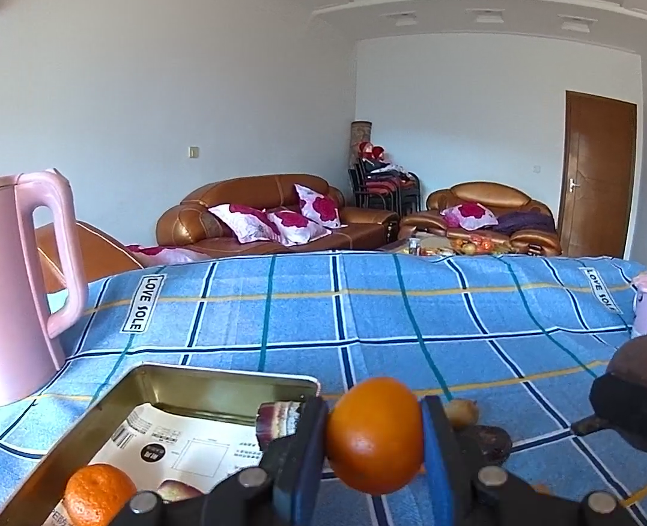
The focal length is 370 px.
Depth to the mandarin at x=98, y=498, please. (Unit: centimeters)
approximately 13.1 cm
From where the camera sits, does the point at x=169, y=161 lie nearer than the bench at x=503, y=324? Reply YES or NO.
NO
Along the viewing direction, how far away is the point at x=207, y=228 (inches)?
approximately 91.8 in
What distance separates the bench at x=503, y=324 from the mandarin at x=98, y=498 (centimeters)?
approximately 40.6 cm
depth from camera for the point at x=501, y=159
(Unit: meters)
approximately 3.702 m
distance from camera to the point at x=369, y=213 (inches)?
approximately 140.5 in
